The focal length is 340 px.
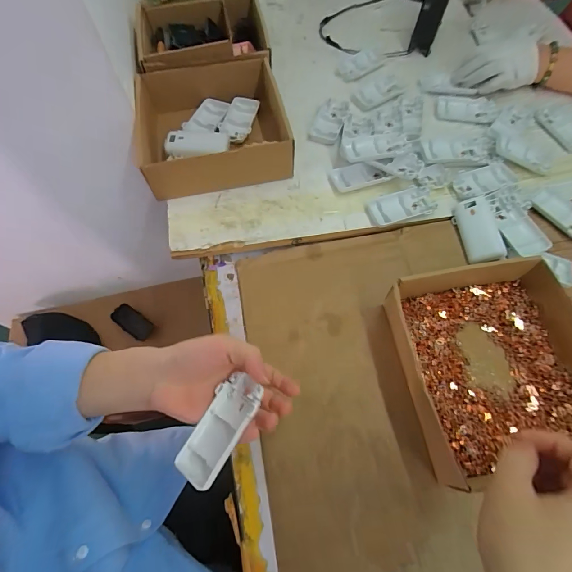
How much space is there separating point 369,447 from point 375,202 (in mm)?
319

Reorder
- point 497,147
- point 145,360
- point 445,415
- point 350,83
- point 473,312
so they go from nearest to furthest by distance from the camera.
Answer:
point 145,360 < point 445,415 < point 473,312 < point 497,147 < point 350,83

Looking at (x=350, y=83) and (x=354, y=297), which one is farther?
(x=350, y=83)

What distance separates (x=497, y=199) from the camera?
0.48 m

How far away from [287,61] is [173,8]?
0.21 meters

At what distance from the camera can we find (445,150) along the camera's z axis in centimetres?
50.7

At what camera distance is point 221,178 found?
1.570 ft

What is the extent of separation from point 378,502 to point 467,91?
0.64 metres

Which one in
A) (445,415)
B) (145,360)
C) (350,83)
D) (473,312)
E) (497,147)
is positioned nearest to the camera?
(145,360)

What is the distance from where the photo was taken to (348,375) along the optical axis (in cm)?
41.3

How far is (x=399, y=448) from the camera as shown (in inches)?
15.01

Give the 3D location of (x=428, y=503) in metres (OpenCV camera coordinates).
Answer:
(0.146, 0.223, 0.352)

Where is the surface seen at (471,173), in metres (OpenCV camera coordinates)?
(0.276, -0.168, 0.511)

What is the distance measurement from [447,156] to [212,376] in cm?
45.0

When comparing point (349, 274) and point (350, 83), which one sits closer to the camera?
point (349, 274)

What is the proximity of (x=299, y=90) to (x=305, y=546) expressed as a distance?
648mm

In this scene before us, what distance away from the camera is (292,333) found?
0.43 m

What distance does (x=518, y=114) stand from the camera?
1.867 ft

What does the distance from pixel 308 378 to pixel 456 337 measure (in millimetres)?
186

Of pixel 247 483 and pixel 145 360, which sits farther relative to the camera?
pixel 247 483

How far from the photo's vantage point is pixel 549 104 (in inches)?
22.66

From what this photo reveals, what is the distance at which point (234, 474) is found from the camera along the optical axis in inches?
14.52

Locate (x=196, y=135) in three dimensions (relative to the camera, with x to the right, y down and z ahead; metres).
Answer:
(-0.134, -0.226, 0.516)
